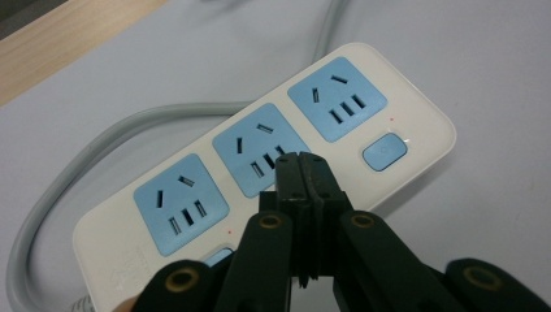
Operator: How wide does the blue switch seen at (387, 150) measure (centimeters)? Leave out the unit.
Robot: 1.1
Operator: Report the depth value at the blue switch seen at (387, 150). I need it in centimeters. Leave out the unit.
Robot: 11.9
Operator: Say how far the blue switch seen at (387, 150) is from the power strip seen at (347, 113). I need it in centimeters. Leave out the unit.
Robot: 2.4
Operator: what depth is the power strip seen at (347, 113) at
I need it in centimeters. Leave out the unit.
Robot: 12.7
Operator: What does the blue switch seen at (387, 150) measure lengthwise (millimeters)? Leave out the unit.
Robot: 18
